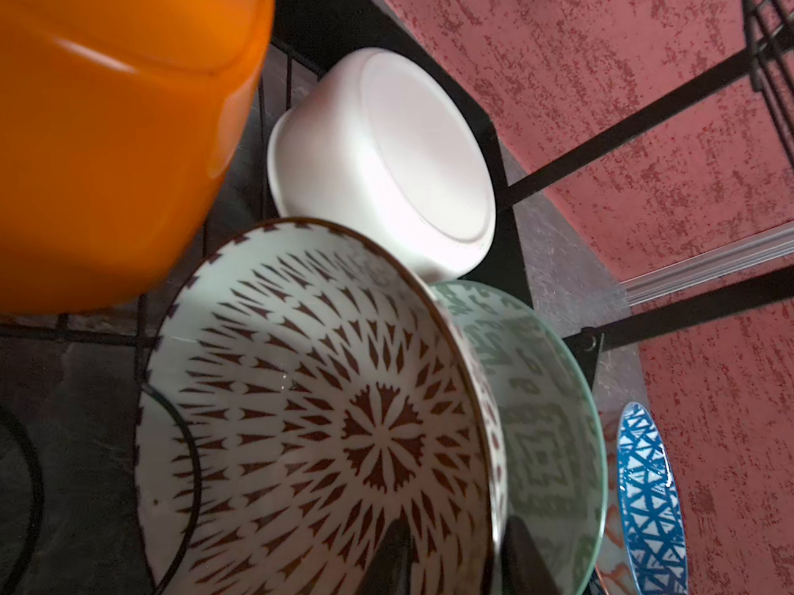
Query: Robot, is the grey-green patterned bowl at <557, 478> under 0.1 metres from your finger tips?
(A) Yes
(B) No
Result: A
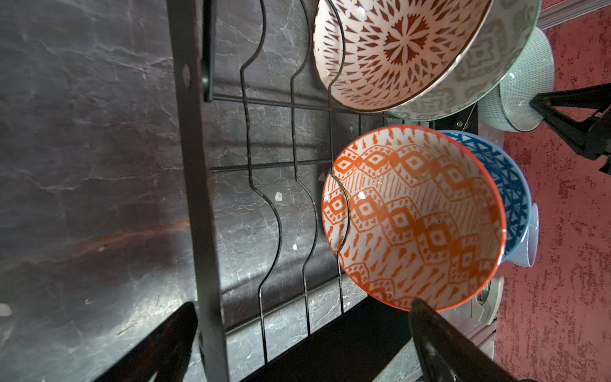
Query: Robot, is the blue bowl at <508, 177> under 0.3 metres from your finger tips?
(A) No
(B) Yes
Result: B
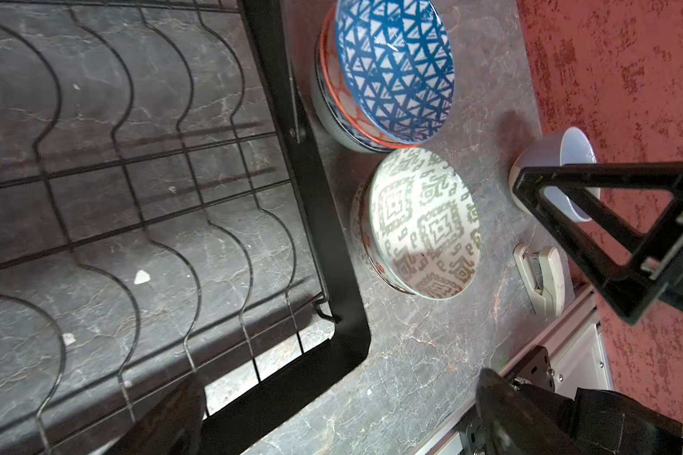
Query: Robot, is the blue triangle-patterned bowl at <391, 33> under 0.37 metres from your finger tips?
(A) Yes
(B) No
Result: A
